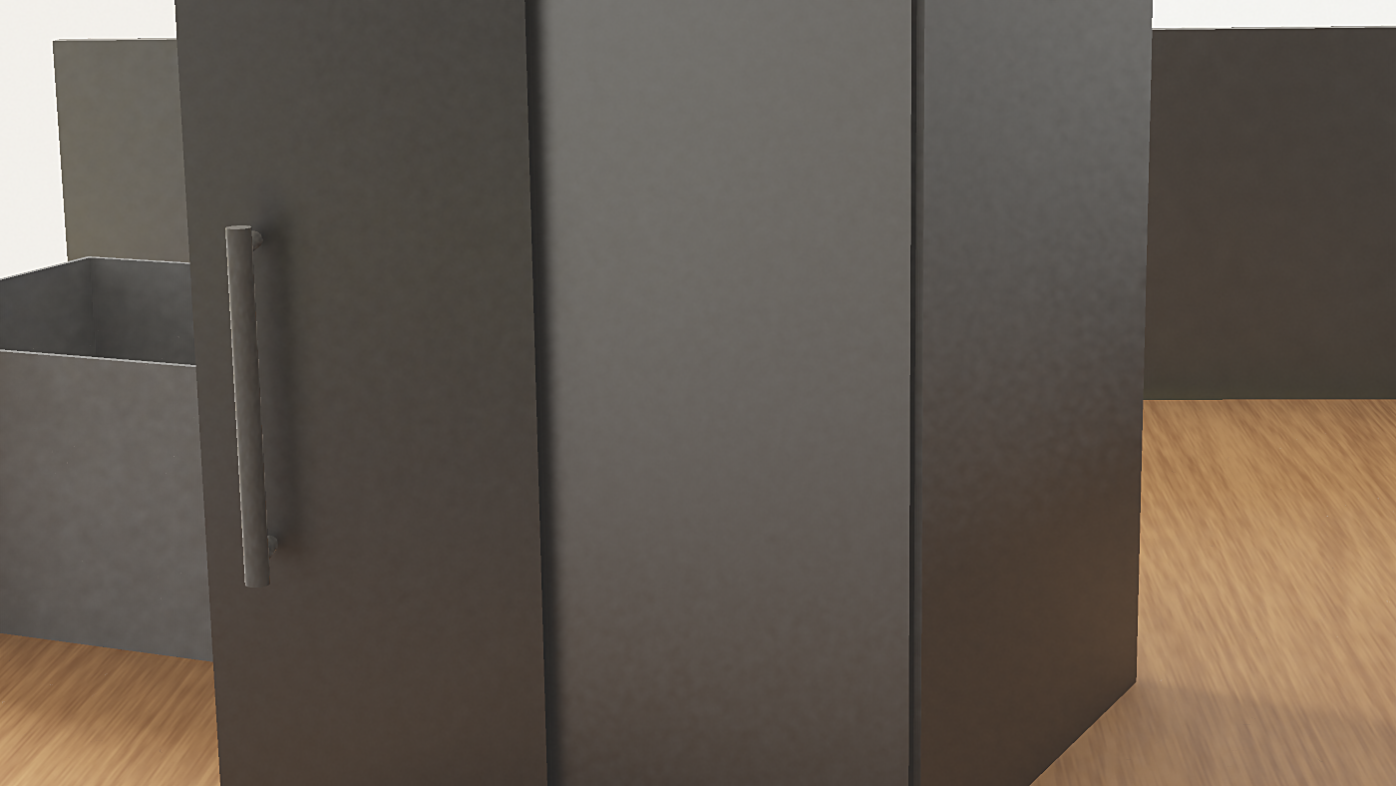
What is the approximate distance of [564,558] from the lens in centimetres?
113.8

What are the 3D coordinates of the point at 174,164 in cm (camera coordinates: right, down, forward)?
(-43.6, -19.1, 208.9)

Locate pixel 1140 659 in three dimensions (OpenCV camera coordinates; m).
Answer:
(0.246, 0.149, 1.397)

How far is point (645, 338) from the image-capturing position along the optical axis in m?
1.10

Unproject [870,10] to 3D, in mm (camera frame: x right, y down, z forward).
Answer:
(70, -155, 1017)

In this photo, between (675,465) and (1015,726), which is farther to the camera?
(1015,726)

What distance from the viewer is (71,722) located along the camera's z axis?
52.02 inches

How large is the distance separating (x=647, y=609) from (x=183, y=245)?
1085mm

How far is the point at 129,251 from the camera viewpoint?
2108mm

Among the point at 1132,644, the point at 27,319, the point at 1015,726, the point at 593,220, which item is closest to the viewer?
the point at 593,220

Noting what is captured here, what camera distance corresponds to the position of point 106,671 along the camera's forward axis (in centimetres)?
140.3

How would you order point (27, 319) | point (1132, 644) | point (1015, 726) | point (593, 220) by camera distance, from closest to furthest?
point (593, 220), point (1015, 726), point (1132, 644), point (27, 319)

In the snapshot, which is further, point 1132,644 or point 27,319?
point 27,319

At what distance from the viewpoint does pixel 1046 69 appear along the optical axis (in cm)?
114.8

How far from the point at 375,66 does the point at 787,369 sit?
22.3 centimetres

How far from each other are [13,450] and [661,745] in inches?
19.81

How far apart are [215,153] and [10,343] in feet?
2.11

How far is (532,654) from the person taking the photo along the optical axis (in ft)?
3.75

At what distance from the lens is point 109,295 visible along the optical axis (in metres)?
1.76

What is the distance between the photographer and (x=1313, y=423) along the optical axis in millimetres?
1952

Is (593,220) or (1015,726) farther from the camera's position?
(1015,726)

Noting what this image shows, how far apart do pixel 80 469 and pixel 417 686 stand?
1.201 feet

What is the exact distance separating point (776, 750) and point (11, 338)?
31.00 inches
